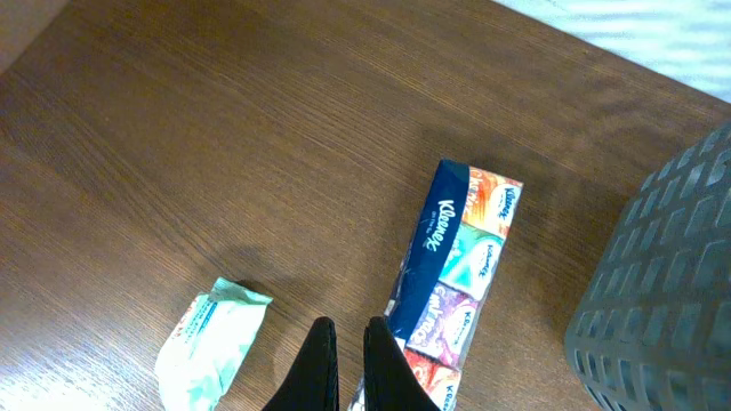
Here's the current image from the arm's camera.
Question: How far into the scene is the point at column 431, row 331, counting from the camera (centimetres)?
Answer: about 27.9cm

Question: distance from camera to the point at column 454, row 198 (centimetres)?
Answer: about 30.7cm

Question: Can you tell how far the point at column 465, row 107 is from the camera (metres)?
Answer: about 0.392m

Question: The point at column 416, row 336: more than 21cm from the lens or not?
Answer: yes

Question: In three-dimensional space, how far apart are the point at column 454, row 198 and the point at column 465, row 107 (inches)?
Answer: about 5.3in

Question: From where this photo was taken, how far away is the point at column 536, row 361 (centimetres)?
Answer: about 32.4cm

